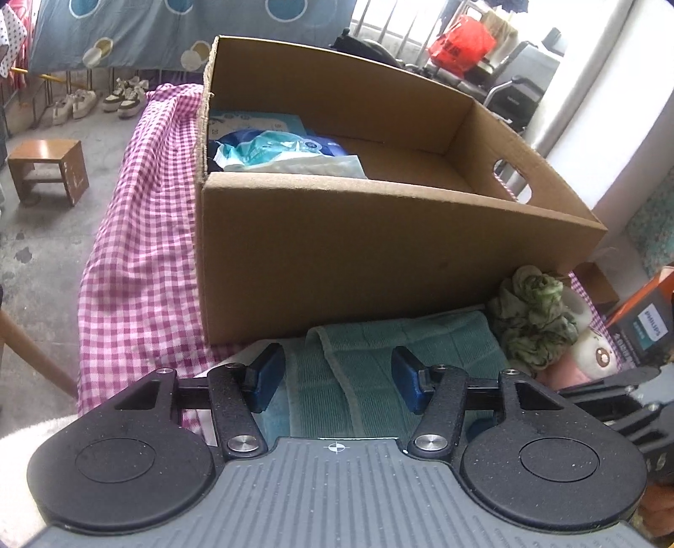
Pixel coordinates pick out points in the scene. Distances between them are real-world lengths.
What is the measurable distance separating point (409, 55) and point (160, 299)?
189.1 cm

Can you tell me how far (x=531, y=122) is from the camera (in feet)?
3.171

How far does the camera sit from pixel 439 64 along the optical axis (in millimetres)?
1103

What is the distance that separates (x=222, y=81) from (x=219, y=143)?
4.15 inches

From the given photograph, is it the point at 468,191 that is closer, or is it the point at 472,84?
the point at 468,191

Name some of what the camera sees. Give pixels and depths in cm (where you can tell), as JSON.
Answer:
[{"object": "cardboard box", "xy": [379, 253], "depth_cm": 14.3}, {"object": "orange carton", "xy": [645, 325]}]

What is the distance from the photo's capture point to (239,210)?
100mm

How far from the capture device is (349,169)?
237 mm

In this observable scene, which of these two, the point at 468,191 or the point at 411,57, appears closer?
the point at 468,191

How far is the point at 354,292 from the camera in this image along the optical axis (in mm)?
164

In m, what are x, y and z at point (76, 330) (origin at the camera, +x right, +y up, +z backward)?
(-0.591, -0.117, -0.525)

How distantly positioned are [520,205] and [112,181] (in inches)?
44.59

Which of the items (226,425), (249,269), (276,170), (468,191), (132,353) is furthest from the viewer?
(468,191)

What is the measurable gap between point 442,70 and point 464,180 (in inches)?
41.53

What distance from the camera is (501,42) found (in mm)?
1309

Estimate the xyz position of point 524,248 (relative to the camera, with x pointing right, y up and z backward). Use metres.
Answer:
(0.124, 0.020, -0.185)

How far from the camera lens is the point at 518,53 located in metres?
1.114

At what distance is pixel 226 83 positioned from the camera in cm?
27.7
